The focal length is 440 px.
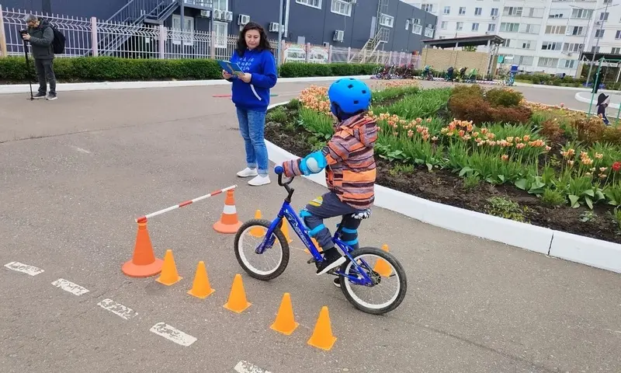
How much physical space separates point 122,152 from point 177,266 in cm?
390

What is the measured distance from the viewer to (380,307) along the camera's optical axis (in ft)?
11.0

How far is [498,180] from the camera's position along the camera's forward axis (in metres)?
5.79

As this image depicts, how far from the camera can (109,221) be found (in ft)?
14.9

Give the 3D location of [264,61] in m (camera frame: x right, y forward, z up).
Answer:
(-0.58, 5.52, 1.56)

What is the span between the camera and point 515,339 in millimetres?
3172

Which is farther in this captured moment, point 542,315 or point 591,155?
point 591,155

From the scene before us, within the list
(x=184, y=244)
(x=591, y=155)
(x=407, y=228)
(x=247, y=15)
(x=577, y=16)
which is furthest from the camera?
(x=577, y=16)

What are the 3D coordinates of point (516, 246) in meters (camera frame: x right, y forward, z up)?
(2.23, 4.78, -0.65)

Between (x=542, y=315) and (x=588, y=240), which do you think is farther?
(x=588, y=240)

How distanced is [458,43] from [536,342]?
133 ft

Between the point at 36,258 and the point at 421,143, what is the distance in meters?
5.24

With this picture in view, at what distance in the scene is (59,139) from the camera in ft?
24.1

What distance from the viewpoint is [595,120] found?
27.1 feet

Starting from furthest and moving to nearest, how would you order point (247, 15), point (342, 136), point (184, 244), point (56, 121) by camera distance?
point (247, 15), point (56, 121), point (184, 244), point (342, 136)

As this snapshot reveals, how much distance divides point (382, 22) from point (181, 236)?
45632 mm

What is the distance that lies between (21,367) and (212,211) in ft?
8.92

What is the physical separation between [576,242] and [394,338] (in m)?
2.57

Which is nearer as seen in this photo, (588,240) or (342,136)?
(342,136)

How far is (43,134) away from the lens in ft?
24.7

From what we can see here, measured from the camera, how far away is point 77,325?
2.91m

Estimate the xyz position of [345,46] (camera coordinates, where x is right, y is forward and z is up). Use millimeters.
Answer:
(3102, 39562, 12580)

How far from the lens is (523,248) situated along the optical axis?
4.75 m
